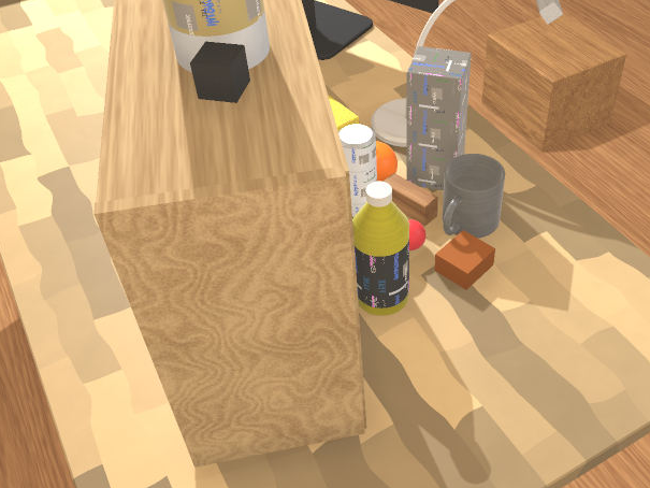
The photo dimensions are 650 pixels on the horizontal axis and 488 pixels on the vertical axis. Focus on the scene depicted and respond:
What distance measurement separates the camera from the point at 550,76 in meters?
2.462

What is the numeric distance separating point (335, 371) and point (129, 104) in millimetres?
318

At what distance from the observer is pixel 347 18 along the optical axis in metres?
1.491

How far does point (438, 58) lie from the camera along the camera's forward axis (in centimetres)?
102.1

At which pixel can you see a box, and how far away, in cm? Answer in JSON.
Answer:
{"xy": [436, 113], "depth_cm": 103.2}

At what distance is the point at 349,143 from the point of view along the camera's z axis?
100.4 cm

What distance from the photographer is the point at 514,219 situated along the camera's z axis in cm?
107.0

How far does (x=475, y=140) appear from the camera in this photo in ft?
3.958

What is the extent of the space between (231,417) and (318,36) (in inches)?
34.91

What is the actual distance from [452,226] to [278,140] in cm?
47.0

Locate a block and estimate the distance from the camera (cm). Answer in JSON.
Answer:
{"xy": [413, 200], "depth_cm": 105.9}

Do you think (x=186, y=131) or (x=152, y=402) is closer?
(x=186, y=131)

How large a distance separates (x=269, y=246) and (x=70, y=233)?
0.591 metres

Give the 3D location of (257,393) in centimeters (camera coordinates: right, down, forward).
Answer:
(-6.7, 14.9, 76.0)

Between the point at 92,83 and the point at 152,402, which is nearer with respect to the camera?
the point at 152,402

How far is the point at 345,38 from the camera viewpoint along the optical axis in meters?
1.439

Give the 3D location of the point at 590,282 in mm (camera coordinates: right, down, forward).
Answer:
(351, 51, 976)

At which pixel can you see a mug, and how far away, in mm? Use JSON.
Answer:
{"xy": [471, 204], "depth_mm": 1006}

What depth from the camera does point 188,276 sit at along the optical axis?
63.1 centimetres

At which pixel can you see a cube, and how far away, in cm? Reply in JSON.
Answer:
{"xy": [220, 72], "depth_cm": 64.4}

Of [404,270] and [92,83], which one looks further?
[92,83]
